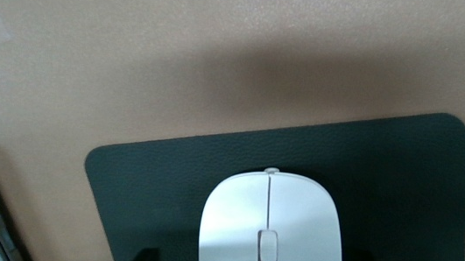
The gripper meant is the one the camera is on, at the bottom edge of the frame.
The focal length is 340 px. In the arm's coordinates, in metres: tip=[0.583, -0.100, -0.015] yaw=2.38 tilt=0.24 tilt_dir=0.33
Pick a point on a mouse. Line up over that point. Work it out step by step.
Mouse: at (271, 245)
Spot straight below the gripper: (257, 259)
Error right in the image ≈ 0.010 m
Error up in the image ≈ 0.024 m
Image right, in the arm's axes = (cos(yaw), sin(yaw)) = (cos(2.38), sin(2.38)) = (-0.724, 0.690)
Image up, in the arm's axes = (-sin(yaw), cos(yaw)) = (-0.690, -0.724)
Move = error right × image right + error up × image up = 0.010 × (-0.724, 0.690) + 0.024 × (-0.690, -0.724) = (-0.024, -0.010) m
New position = tip + move = (0.583, -0.100) + (-0.024, -0.010) = (0.559, -0.110) m
Distance to move = √((-0.024)² + (-0.010)²) = 0.026 m
Already lined up (within 0.02 m)? 0.026 ≥ 0.02, so no
